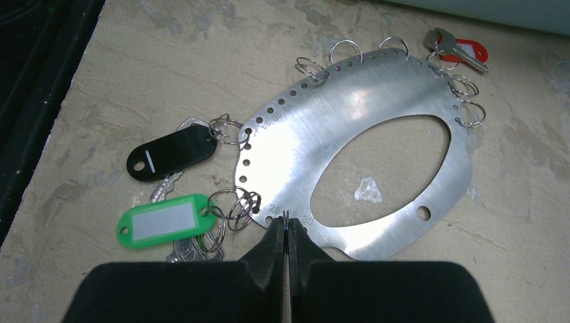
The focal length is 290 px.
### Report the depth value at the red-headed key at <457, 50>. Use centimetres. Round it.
Looks like 23cm.

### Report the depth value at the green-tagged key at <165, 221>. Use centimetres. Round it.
Looks like 14cm.

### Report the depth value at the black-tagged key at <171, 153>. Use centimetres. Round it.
Looks like 16cm.

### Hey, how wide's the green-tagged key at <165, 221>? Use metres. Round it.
That'd be about 0.02m.

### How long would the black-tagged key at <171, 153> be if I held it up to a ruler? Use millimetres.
Around 48mm long.

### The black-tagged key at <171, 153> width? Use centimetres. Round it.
Something like 2cm.

